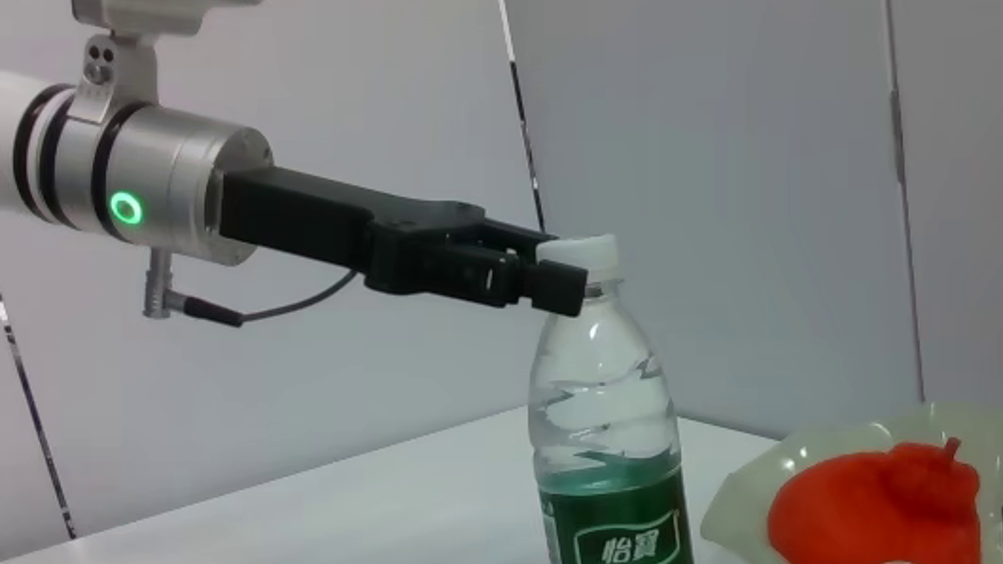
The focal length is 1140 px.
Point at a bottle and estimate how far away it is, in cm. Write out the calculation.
Pixel: (602, 421)
Opposite edges: (536, 470), (679, 451)
Apparent span = √((679 - 536)² + (470 - 451)²) = 144 px
Real span ≈ 5.6 cm
Depth = focal length × real span / apparent span = 1140 × 5.6 / 144 = 44.3 cm
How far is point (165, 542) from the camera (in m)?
0.75
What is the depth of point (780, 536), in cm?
47.3
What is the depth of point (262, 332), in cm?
85.2
